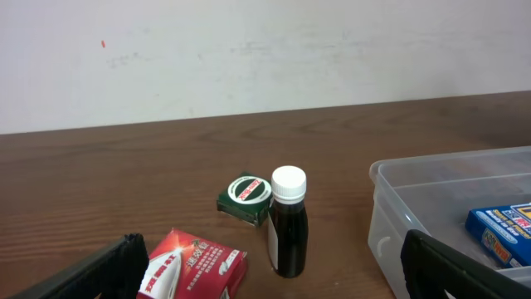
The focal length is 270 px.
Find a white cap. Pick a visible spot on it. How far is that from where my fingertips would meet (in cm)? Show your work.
Where the fingertips would meet: at (264, 245), depth ≈ 9.5 cm
White cap: at (288, 179), depth ≈ 22.5 cm
Ahead = object depth - fingertip depth = 22.5 - 9.5 = 13.0 cm
Right of the fingertips ≈ 1.8 cm
Down from the fingertips ≈ -0.9 cm
Distance = sqrt(ahead^2 + right^2 + down^2) = sqrt(13.0^2 + 1.8^2 + (-0.9)^2) = 13.2 cm
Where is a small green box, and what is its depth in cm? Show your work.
Position in the image: (244, 199)
Edges: (238, 217), (255, 176)
Apparent size = sqrt((255 - 238)^2 + (217 - 176)^2) = 44 px
Actual size ≈ 6.0 cm
Depth = focal length * actual size / apparent size = 270 * 6.0 / 44 = 36.8 cm
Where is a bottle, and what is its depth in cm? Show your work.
Position in the image: (288, 219)
Edges: (268, 222), (307, 222)
Apparent size = 307 - 268 = 39 px
Actual size ≈ 3.6 cm
Depth = focal length * actual size / apparent size = 270 * 3.6 / 39 = 24.9 cm
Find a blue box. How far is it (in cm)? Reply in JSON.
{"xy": [499, 224], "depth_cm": 27.0}
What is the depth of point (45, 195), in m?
0.393
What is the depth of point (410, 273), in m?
0.090
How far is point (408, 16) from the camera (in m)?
0.552
